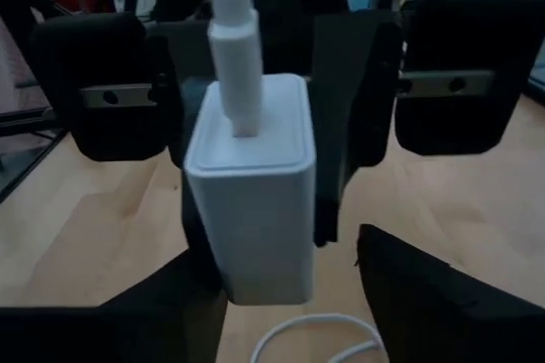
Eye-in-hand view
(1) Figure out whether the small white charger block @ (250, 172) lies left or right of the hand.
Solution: left
